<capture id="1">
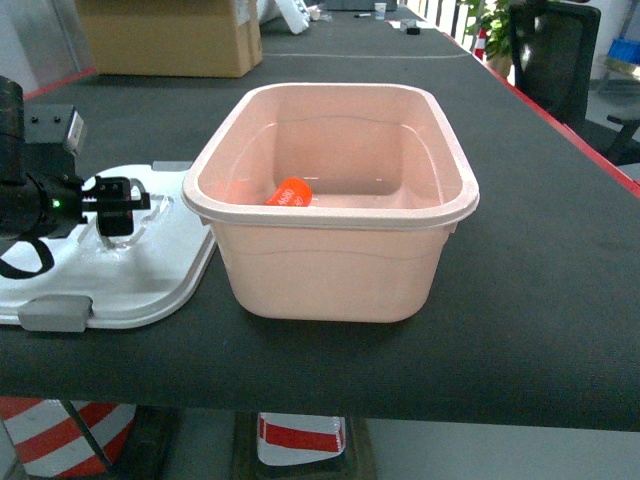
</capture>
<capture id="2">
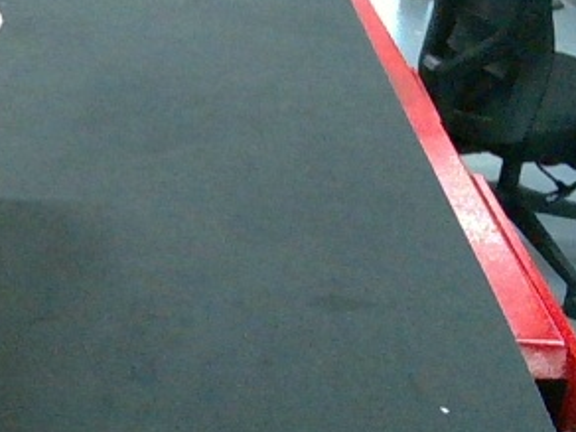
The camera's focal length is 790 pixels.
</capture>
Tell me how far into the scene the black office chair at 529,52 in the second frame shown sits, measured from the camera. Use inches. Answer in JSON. {"estimate_in": 66.2}
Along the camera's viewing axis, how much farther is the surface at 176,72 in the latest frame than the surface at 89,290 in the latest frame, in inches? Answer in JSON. {"estimate_in": 14.7}
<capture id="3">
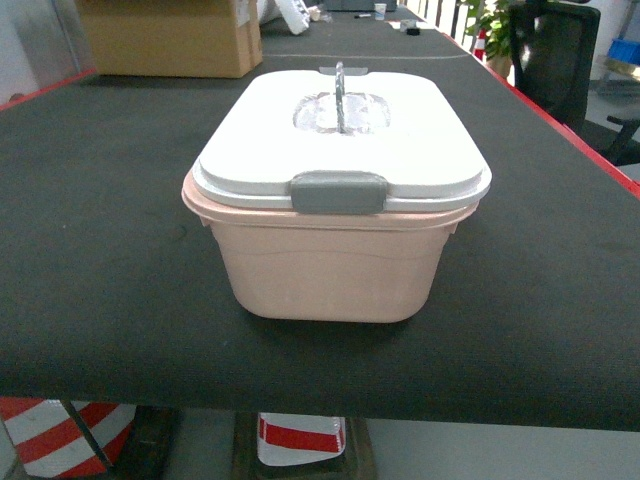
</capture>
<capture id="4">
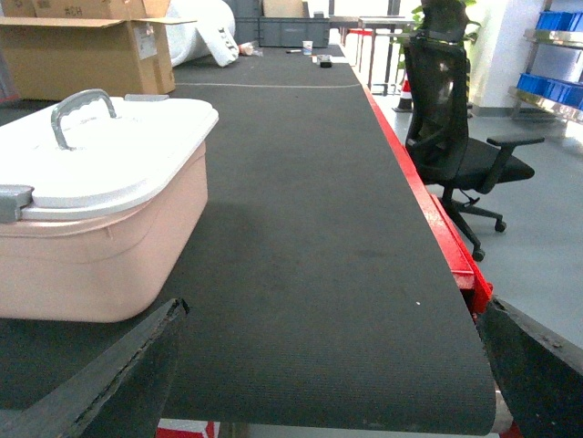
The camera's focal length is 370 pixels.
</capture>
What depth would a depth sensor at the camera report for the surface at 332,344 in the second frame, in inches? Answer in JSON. {"estimate_in": 18.3}
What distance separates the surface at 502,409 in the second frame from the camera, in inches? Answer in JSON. {"estimate_in": 16.9}
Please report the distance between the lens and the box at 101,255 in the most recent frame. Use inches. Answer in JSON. {"estimate_in": 12.4}
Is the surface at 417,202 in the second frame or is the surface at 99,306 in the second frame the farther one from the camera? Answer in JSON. {"estimate": "surface at 417,202 in the second frame"}
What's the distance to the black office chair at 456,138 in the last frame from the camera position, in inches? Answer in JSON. {"estimate_in": 62.6}
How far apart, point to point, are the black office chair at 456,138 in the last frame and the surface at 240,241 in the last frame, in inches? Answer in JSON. {"estimate_in": 54.5}
